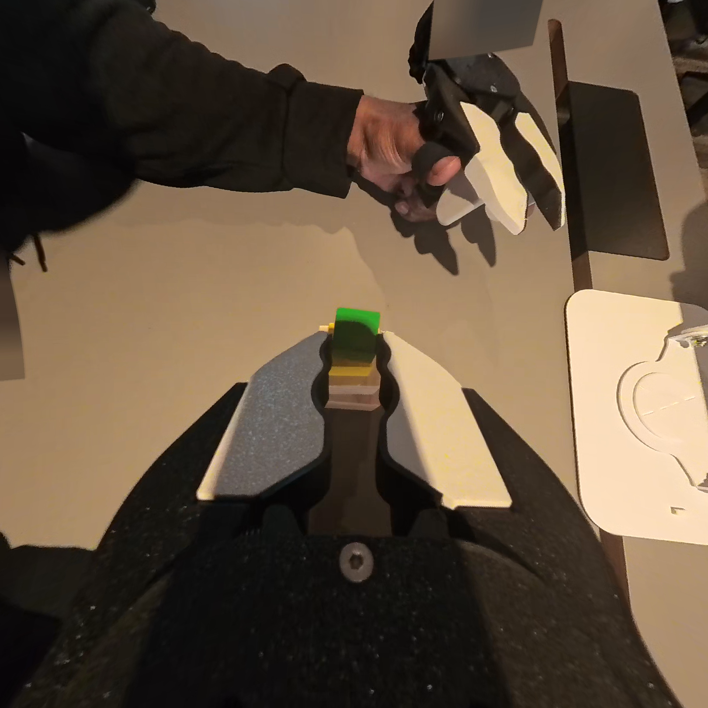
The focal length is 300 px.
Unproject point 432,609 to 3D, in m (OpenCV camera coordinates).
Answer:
(0.011, 0.037, 0.043)

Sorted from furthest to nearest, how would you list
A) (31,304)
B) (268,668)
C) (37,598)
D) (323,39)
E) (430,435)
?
(323,39) → (31,304) → (37,598) → (430,435) → (268,668)

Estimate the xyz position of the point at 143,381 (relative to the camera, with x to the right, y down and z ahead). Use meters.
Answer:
(-0.182, 0.023, 0.257)

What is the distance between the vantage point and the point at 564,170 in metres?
0.362

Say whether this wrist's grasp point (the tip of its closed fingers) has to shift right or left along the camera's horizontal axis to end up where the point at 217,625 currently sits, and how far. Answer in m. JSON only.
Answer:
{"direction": "left", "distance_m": 0.019}

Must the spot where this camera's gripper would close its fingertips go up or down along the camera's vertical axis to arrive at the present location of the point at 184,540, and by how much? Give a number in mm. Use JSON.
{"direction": "down", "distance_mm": 45}

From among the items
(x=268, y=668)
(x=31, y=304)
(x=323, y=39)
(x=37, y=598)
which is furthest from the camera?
(x=323, y=39)

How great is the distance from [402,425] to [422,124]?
241mm

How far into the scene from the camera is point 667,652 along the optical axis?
0.232m

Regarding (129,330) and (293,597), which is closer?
(293,597)

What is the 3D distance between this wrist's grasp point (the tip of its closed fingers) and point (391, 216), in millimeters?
226

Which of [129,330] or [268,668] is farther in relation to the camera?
[129,330]

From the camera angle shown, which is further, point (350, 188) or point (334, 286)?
point (350, 188)

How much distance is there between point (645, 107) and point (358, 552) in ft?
2.040

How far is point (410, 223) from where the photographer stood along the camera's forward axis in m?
0.318

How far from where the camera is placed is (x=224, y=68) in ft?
0.823

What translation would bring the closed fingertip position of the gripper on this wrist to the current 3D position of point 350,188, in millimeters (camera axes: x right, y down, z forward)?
(-3, -170, 181)

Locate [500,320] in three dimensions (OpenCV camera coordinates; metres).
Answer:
(0.147, -0.033, 0.296)

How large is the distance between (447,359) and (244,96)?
290mm

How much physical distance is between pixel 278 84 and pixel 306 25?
0.238 meters

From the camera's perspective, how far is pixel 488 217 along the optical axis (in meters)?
0.321

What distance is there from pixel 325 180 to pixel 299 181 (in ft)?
0.093

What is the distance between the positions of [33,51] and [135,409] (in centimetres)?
27.8

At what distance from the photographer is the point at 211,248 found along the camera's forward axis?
294 mm

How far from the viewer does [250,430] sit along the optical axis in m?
0.076

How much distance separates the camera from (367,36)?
38.5cm

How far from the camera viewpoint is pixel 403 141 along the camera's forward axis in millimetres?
233
